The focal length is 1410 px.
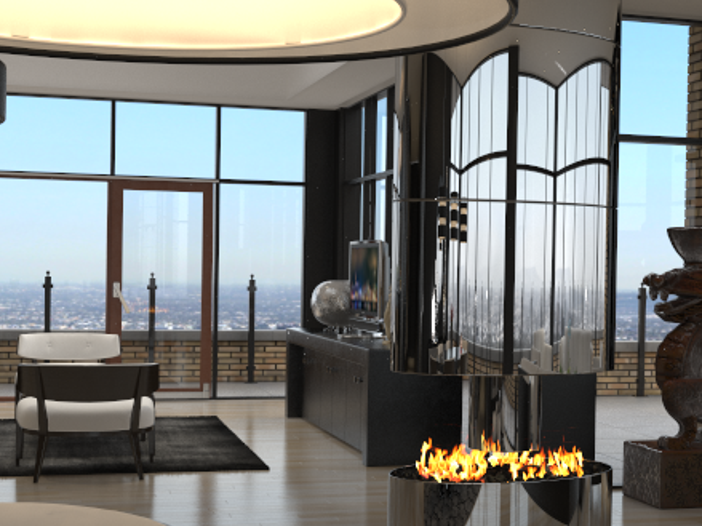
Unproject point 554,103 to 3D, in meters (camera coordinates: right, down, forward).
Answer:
(0.70, -0.55, 4.81)

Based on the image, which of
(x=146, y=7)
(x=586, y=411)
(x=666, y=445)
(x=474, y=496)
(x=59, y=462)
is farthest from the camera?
(x=59, y=462)

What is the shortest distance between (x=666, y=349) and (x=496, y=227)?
3.12 metres

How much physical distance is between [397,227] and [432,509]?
3.18 feet

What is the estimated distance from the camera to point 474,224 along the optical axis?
474 cm

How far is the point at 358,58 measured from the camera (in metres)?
1.13

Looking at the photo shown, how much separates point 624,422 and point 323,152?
6023 millimetres

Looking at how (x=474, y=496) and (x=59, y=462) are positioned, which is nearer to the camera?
(x=474, y=496)

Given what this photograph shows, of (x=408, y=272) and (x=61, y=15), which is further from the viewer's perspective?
(x=408, y=272)

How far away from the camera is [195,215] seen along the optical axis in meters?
13.2

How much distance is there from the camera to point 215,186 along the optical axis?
13.3 m

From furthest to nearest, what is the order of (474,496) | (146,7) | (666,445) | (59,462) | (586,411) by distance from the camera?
(59,462), (586,411), (666,445), (474,496), (146,7)

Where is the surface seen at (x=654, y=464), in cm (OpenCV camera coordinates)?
(161, 107, 737)

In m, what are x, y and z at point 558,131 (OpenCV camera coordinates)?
(0.71, -0.45, 4.81)

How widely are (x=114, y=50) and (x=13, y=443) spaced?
899 cm

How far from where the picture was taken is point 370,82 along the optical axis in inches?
449

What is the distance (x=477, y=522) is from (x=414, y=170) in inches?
47.6

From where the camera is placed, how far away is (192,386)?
43.4 feet

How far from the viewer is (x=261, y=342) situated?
13437 mm

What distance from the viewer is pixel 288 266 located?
13496 mm

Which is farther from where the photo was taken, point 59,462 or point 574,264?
point 59,462

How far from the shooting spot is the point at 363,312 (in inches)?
409

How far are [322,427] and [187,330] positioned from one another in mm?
2852
